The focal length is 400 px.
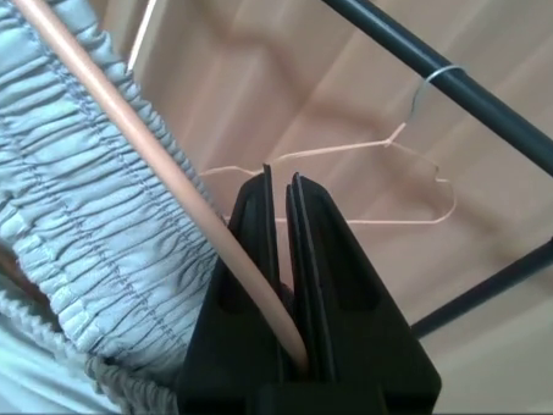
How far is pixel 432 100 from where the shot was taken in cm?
57.0

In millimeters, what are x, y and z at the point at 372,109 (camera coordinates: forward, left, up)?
(600, -141, 146)

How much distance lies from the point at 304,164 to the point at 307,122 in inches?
3.20

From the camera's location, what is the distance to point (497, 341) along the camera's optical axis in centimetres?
83.4

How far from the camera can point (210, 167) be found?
76.9 cm

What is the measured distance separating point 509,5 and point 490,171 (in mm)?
229

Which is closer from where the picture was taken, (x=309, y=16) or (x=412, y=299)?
(x=309, y=16)

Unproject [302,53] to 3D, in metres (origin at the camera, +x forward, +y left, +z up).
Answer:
(0.577, -0.036, 0.223)

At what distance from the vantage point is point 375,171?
0.663m

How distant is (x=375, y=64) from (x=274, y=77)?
15.2 cm

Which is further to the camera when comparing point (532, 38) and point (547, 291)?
point (547, 291)

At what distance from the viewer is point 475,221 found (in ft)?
2.201

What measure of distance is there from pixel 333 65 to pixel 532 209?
0.376 m

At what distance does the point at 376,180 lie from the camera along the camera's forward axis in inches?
26.48

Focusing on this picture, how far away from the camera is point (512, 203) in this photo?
63.2 cm

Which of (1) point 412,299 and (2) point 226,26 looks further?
(1) point 412,299

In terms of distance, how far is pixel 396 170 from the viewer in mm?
651

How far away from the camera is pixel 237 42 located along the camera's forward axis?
23.58 inches

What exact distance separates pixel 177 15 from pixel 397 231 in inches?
20.21

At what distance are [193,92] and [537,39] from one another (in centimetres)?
48.9

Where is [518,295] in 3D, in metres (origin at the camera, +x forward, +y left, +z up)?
(0.751, -0.439, -0.161)
